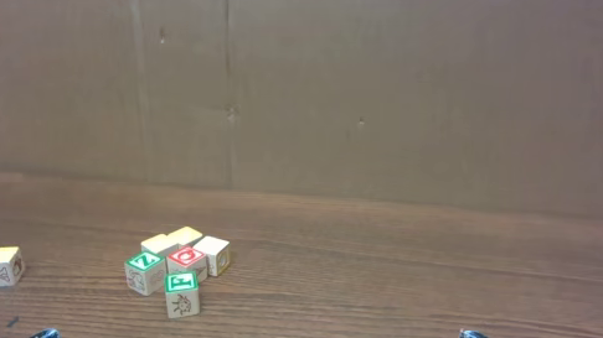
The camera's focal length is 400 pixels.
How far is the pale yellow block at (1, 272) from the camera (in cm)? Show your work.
True size ≈ 4.2 cm
Edges: (1, 247), (1, 286)
Size in the image = 286 - 247 = 39 px
Distance = focal length · true size / size in the image = 400 · 4.2 / 39 = 43.1 cm
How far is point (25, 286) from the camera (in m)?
0.421
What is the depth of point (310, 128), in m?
0.593
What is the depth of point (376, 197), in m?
0.614
